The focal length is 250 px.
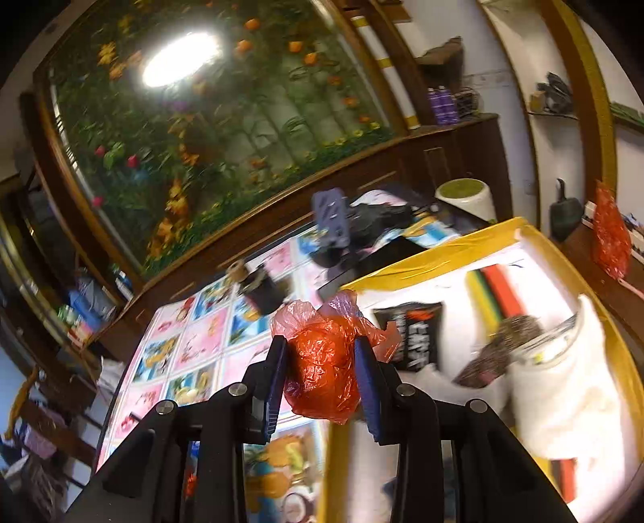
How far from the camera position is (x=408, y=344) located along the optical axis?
179mm

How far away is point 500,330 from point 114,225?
1767mm

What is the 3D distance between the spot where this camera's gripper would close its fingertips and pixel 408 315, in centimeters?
11.3

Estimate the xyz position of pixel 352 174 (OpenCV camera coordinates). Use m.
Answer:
(0.179, -0.529, 1.177)

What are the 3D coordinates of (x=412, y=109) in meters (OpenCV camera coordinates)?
(0.571, -1.012, 1.151)

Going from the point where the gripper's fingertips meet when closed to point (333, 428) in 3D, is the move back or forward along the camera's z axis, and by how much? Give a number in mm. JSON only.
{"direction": "forward", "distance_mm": 30}

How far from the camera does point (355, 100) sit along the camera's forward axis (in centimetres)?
106.8

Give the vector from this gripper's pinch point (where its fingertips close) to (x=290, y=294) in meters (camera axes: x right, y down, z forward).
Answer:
(-0.046, -0.009, 0.278)

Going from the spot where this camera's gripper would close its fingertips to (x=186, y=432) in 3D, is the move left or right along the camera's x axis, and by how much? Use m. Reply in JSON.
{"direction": "left", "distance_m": 0.045}

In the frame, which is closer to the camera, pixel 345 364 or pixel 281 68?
pixel 345 364

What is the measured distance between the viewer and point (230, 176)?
1.180 meters

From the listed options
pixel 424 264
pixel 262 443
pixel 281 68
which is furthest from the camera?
pixel 281 68

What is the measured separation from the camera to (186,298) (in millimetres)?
646

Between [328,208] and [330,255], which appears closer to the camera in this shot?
[328,208]

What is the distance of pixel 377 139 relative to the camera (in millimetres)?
1140

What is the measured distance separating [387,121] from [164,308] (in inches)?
53.14

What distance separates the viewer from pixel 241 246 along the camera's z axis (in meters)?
1.270

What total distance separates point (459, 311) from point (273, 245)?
0.496 m

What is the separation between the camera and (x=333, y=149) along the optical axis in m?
1.181

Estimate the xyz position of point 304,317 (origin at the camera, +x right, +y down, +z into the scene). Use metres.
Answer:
(-0.007, 0.022, 0.138)

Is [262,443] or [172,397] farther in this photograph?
[172,397]

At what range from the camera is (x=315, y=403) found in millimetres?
107

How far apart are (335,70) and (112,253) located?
170.1 centimetres

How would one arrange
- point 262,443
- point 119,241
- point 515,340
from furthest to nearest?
point 119,241 > point 515,340 > point 262,443

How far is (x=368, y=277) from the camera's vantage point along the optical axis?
0.272m

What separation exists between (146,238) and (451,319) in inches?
62.17

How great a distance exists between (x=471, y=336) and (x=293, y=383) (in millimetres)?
172
